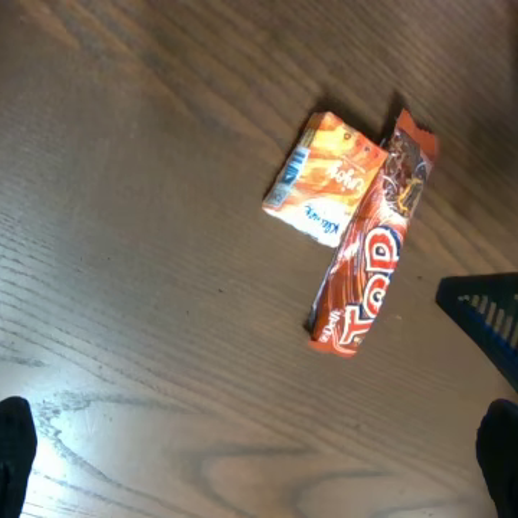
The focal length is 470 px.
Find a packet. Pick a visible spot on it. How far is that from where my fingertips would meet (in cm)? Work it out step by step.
Where the fingertips would meet: at (249, 425), depth ≈ 9.5 cm
Packet: at (357, 279), depth ≈ 32.8 cm
Ahead = object depth − fingertip depth = 32.8 − 9.5 = 23.3 cm
Right of the fingertips ≈ 7.3 cm
Down from the fingertips ≈ -2.0 cm
Straight-line distance = √(ahead² + right² + down²) = √(23.3² + 7.3² + (-2.0)²) = 24.5 cm
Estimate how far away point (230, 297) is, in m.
0.326
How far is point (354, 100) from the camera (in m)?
0.320
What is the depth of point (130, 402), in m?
0.321
